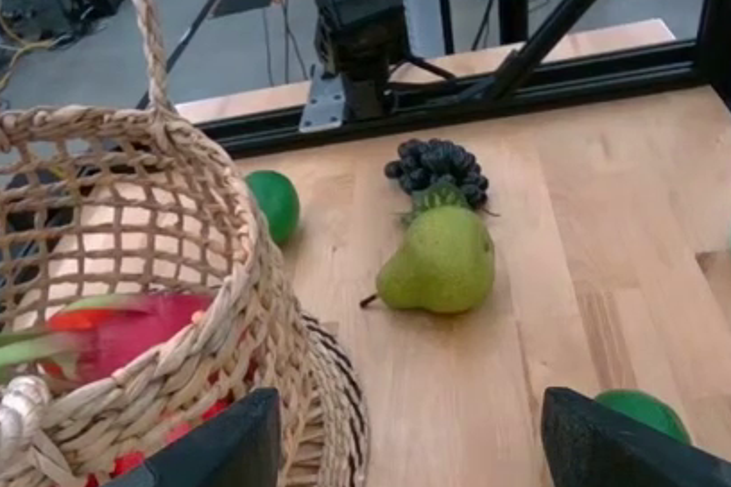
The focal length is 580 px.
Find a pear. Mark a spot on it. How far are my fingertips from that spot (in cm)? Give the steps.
Where the fingertips would meet: pixel (411, 416), depth ≈ 11.0 cm
Pear: pixel (434, 276), depth ≈ 42.1 cm
Ahead = object depth - fingertip depth = 42.1 - 11.0 = 31.1 cm
Right of the fingertips ≈ 4.6 cm
Down from the fingertips ≈ -4.7 cm
Distance = √(ahead² + right² + down²) = √(31.1² + 4.6² + (-4.7)²) = 31.8 cm
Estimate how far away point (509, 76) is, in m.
0.615
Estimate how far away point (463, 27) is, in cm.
234.3
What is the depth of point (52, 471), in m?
0.198
